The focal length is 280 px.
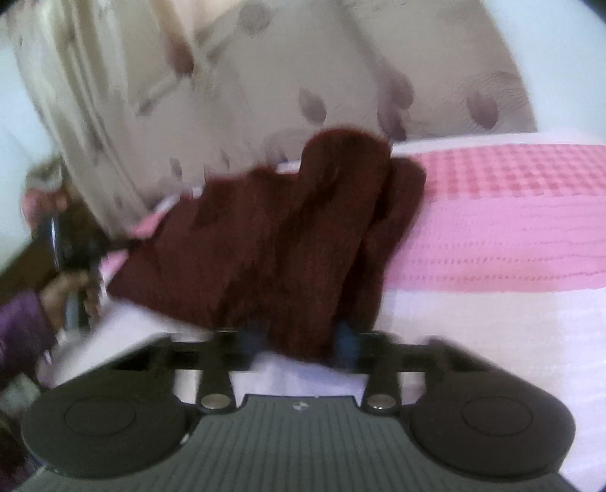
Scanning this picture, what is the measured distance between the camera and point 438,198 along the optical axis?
0.286 metres

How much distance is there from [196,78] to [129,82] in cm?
31.6

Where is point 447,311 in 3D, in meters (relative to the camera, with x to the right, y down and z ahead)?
(0.104, 0.042, 0.175)

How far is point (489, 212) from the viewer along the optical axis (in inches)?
9.07

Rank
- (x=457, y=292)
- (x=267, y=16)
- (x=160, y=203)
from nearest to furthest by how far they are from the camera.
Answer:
1. (x=457, y=292)
2. (x=267, y=16)
3. (x=160, y=203)

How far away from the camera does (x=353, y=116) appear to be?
488 mm

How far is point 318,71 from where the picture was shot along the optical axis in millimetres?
452

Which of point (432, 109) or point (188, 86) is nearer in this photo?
point (432, 109)

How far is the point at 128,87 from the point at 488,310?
977 millimetres

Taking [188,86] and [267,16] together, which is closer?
[267,16]

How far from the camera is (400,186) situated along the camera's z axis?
9.89 inches

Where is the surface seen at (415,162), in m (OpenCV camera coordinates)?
(0.125, -0.094, 0.273)

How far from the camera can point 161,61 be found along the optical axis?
1.817 ft

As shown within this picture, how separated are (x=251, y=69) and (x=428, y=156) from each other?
39.5 centimetres

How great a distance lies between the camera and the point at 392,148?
1.514ft

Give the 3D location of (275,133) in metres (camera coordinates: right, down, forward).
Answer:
(-0.050, -0.259, 0.585)

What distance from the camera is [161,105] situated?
2.137 ft

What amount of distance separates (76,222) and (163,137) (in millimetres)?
696

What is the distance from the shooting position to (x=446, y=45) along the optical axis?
1.038 ft

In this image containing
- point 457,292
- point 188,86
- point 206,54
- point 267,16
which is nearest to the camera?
point 457,292

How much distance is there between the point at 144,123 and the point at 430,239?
33.48 inches

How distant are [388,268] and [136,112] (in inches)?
34.20

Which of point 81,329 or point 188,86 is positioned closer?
point 81,329
